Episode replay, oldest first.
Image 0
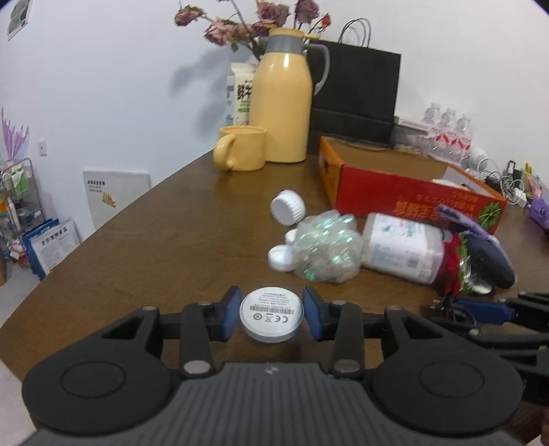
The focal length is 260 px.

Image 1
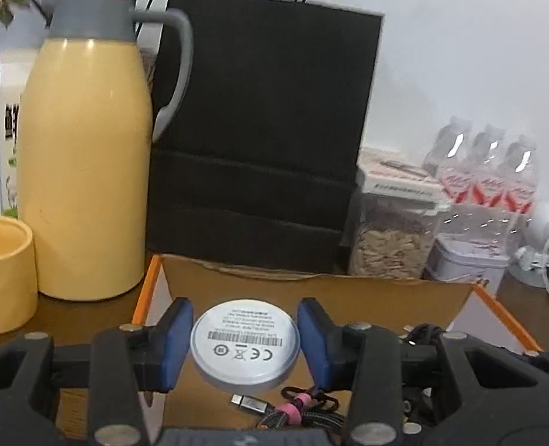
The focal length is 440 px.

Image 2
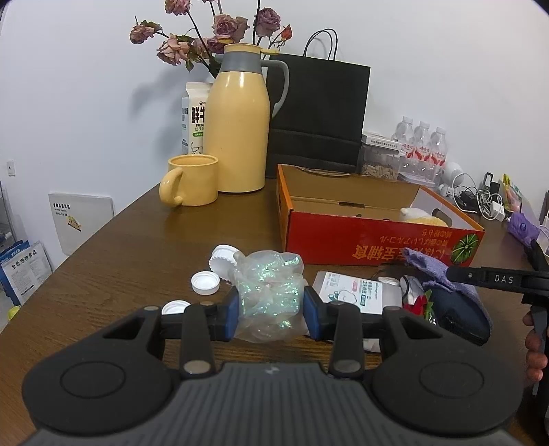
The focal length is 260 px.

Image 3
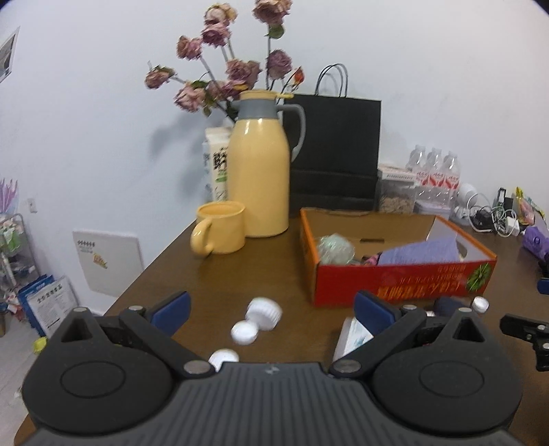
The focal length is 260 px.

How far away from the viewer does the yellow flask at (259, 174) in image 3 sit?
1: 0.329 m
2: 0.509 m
2: 0.509 m
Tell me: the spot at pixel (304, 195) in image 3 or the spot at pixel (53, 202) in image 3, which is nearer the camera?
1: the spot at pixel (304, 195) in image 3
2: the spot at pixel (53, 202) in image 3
1: the spot at pixel (304, 195) in image 3
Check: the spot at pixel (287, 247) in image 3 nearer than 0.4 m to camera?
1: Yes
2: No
2: No
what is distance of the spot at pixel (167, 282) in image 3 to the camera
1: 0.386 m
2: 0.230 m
1: 0.386 m
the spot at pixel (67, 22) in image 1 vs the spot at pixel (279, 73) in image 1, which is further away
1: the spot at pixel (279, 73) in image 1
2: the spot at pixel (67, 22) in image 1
1: the spot at pixel (279, 73) in image 1
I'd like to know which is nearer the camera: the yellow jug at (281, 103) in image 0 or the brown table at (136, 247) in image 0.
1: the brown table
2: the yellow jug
1: the brown table
